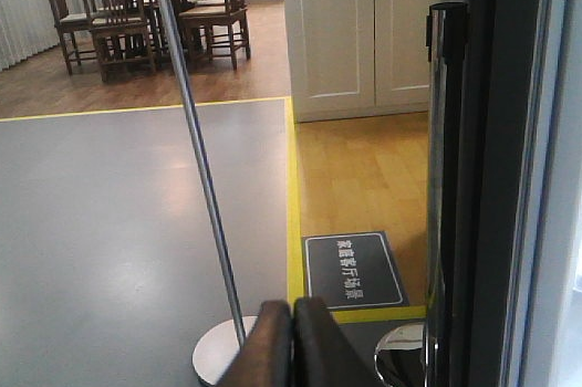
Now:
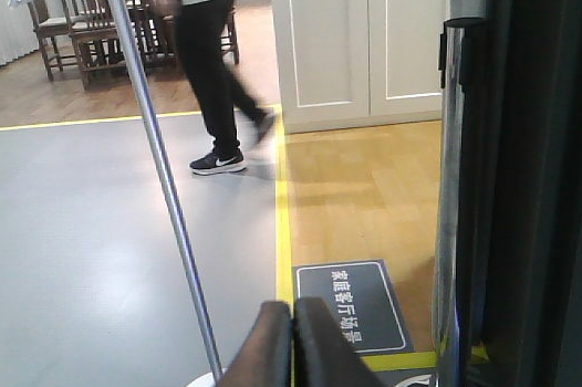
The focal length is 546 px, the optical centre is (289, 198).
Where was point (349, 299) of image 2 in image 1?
[352, 263]
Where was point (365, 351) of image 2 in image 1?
[366, 305]
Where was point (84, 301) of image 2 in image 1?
[113, 265]
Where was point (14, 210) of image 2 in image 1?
[44, 189]
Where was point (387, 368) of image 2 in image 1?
[386, 319]
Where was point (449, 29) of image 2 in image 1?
[434, 11]
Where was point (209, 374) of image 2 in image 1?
[230, 321]
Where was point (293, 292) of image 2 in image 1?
[302, 258]
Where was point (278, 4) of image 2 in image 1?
[289, 2]
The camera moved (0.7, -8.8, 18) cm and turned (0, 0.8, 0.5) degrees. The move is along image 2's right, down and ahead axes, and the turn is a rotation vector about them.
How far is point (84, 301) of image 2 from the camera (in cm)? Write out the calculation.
In image 1: (113, 265)
Lens distortion: small
Without the rotation = (113, 265) rotated by (0, -0.8, -0.5) degrees = (105, 267)
Shift in y = 267 − 301 = -34 px
Pixels from centre = 267 − 198 = 69 px
Depth = (focal length × move down − pixels from centre × move ahead) ÷ shift = (546 × (-8.8) − 69 × 18) ÷ (-34) = (-4804.8 − 1242) ÷ (-34) = -6046.8 ÷ (-34) = 177.8 cm
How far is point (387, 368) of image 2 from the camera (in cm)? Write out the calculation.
In image 1: (386, 319)
Lens distortion: small
Without the rotation = (386, 319) rotated by (0, -0.8, -0.5) degrees = (379, 318)
Shift in y = 318 − 368 = -50 px
Pixels from centre = 318 − 198 = 120 px
Depth = (focal length × move down − pixels from centre × move ahead) ÷ shift = (546 × (-8.8) − 120 × 18) ÷ (-50) = (-4804.8 − 2160) ÷ (-50) = -6964.8 ÷ (-50) = 139.3 cm
